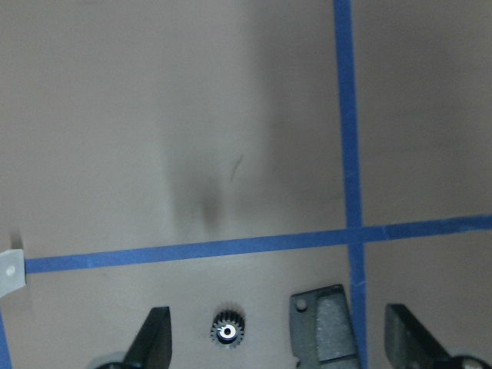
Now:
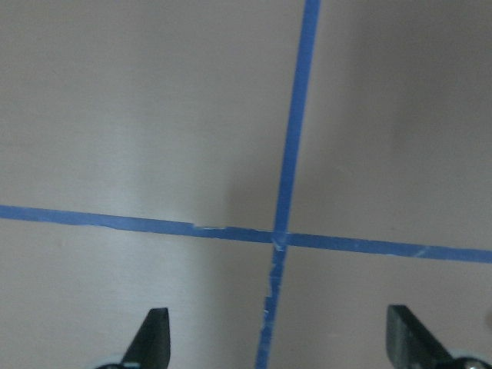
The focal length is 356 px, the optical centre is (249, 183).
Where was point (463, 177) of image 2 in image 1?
out of view
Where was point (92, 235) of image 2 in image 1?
out of view
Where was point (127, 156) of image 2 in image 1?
out of view
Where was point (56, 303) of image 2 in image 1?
out of view
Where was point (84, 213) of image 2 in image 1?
out of view
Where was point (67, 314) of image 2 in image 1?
out of view
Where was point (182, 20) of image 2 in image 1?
out of view
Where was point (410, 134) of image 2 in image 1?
out of view
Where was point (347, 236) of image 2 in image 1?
out of view
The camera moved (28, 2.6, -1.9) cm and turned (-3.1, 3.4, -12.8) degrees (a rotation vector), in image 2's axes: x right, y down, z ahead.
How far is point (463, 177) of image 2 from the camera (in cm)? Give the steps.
Match in image 1: out of view, so can't triangulate
Depth by eye ≈ 24.5 cm
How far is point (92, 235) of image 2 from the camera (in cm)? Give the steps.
Match in image 1: out of view, so can't triangulate
Depth by eye ≈ 25.4 cm
